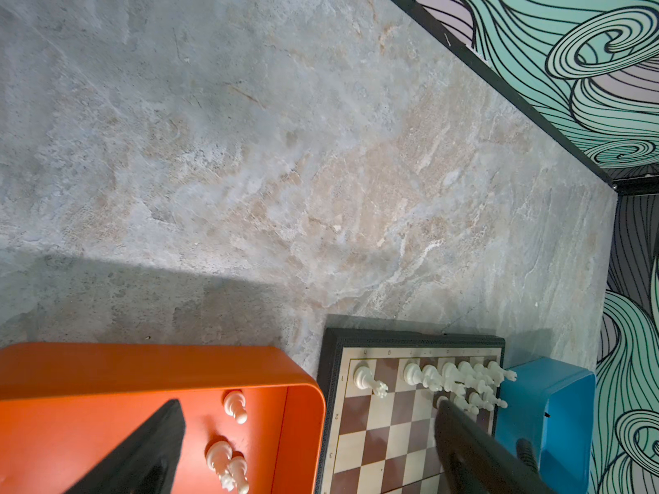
Looking at the bare brown square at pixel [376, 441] and the orange tray at pixel [19, 427], the one lying closer to the gripper's fingertips is the orange tray.
Pushing the white pawn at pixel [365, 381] to the orange tray at pixel [19, 427] moves it, in depth from the camera, closer
Since the white pawn won't move, the orange tray at pixel [19, 427] must go to the right in the image to meet it.
